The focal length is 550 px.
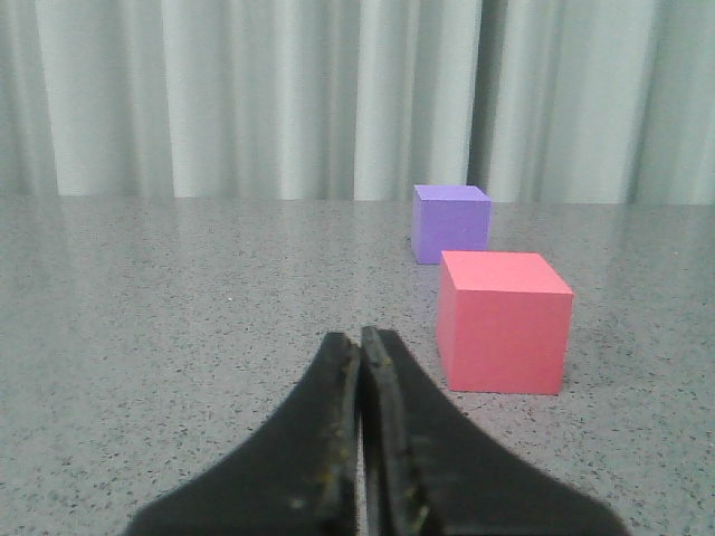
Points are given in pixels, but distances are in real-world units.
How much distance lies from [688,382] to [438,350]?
0.141 m

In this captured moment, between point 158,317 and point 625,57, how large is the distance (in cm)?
61.3

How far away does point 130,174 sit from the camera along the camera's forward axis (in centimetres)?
72.9

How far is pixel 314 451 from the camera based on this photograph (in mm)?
72

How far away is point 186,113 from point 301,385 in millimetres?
643

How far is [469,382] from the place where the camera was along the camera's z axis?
0.298m

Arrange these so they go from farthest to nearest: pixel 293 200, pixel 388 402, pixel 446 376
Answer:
1. pixel 293 200
2. pixel 446 376
3. pixel 388 402

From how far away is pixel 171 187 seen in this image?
72.5cm

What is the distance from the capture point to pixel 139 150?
28.48 inches

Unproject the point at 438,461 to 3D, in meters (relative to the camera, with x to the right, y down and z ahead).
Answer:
(0.010, 0.027, 0.069)

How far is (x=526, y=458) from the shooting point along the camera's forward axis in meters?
0.250

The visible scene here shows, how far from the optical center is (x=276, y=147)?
27.66 inches

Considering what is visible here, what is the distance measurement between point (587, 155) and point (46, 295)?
2.079 feet

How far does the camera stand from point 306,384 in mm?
95

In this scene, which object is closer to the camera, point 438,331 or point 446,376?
point 446,376

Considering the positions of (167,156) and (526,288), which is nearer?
(526,288)

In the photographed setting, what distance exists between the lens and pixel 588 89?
27.46 inches

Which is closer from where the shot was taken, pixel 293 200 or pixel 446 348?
pixel 446 348

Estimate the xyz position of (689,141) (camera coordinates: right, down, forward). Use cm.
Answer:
(43.1, -13.3, 72.0)

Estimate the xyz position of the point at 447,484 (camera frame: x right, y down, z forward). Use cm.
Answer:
(1.0, 2.8, 6.4)

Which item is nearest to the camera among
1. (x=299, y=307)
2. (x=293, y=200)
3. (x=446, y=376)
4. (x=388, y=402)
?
(x=388, y=402)

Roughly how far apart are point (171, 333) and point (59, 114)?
0.446m

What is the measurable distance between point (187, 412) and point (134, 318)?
0.401ft
